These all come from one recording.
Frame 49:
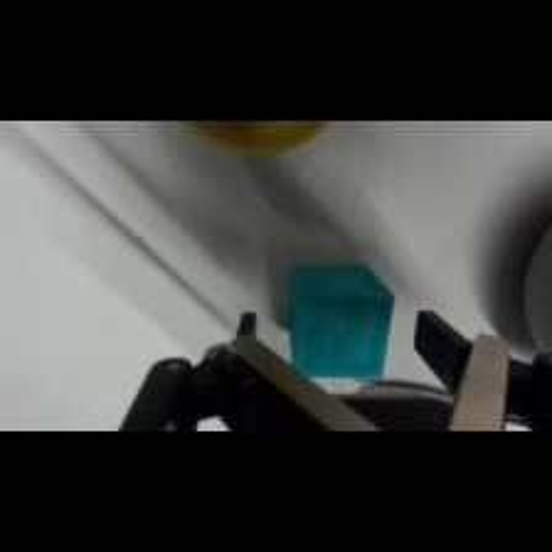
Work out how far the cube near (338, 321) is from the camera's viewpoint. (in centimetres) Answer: 16.8 centimetres
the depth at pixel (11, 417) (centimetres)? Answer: 25.7 centimetres
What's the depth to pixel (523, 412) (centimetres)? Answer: 10.0 centimetres
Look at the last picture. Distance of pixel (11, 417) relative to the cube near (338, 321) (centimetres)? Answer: 29.4 centimetres
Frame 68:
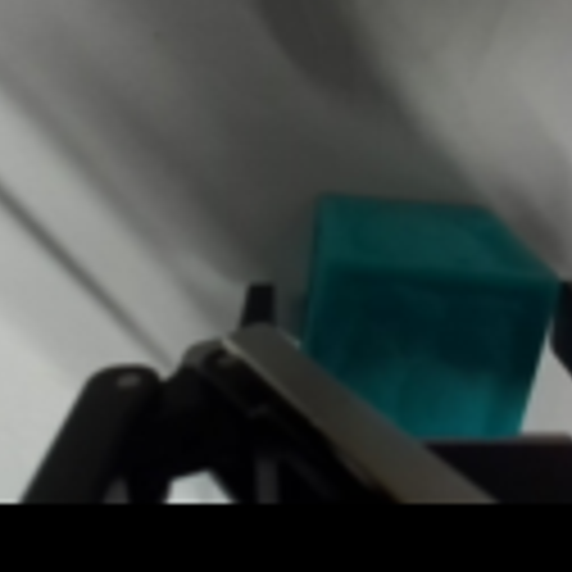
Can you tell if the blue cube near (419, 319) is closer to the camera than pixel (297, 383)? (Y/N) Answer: N
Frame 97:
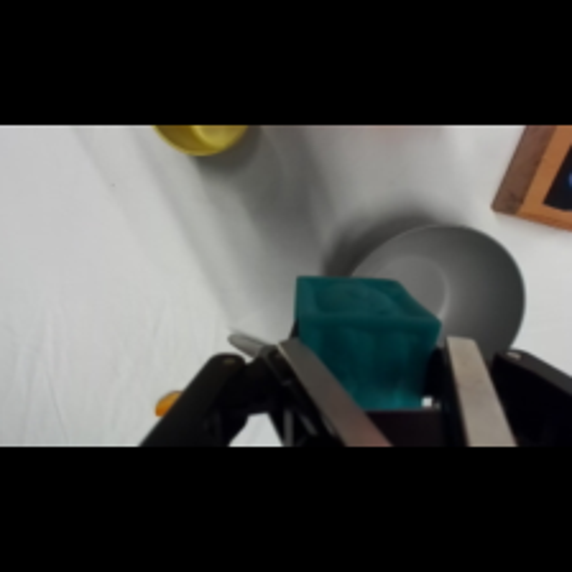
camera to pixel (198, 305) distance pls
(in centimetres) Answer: 34.8 centimetres
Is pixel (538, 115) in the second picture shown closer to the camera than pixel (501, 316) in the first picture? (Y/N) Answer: Y
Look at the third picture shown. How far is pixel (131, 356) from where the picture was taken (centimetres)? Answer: 36.5 centimetres
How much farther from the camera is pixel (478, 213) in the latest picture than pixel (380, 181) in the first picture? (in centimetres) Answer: 13.2 centimetres
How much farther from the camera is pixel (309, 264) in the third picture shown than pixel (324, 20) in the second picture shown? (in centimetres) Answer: 19.1 centimetres
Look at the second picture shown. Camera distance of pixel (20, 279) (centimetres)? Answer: 18.1 centimetres
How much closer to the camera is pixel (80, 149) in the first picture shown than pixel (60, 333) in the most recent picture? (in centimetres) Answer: 17.2 centimetres
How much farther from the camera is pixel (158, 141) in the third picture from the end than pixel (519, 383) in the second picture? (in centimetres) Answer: 4.6 centimetres
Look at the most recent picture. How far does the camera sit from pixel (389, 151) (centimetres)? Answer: 30.4 centimetres
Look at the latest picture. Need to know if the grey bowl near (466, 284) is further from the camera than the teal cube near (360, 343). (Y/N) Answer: Y
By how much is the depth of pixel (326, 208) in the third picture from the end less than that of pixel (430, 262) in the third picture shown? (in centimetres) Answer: 13.4 centimetres
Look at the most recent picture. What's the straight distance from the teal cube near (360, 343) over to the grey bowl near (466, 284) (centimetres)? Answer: 26.4 centimetres
